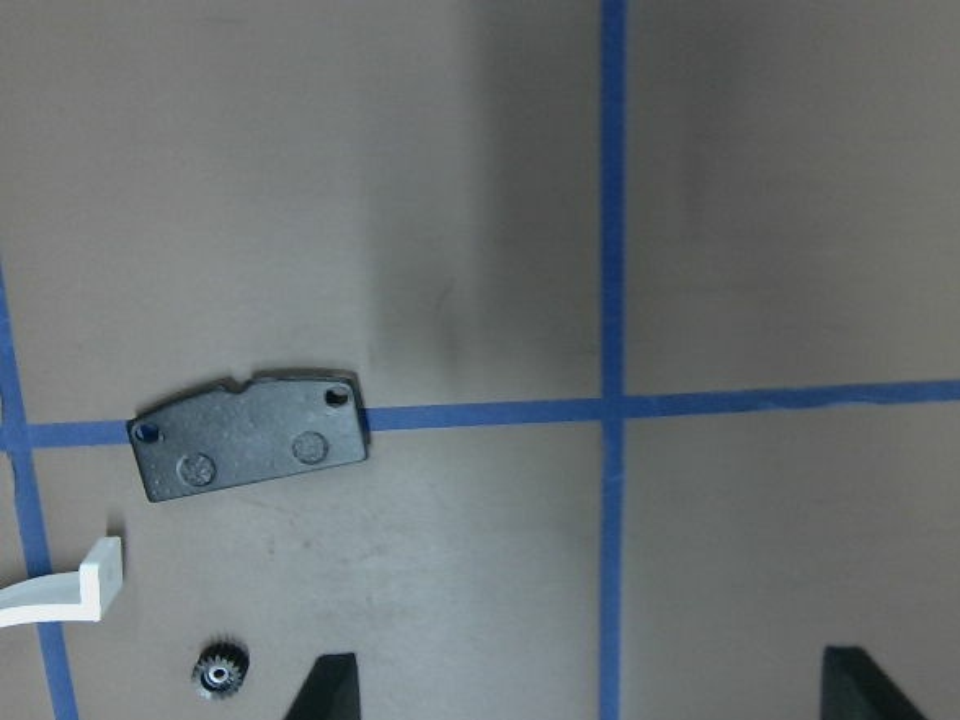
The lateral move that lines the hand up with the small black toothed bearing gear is one hundred forty-nine millimetres to the left.
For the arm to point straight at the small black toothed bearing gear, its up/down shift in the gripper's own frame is eighty-three millimetres down.
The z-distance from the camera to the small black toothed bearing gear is three hundred thirty-two millimetres.
